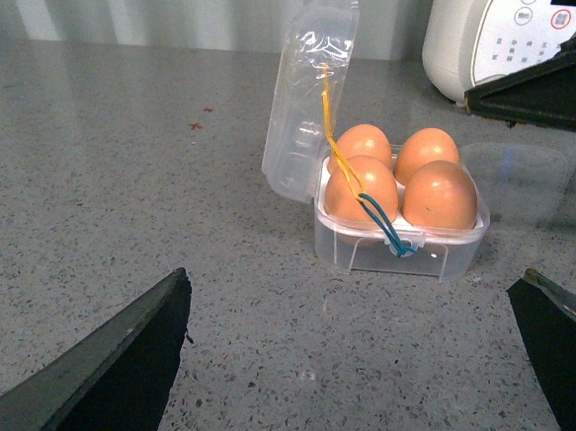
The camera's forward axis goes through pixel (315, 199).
Prompt: Give the 3D coordinates of the egg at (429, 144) relative to the camera origin, in inches, with the axis convention x right, y up, z backward.
Response: 2.9, 1.4, -10.0

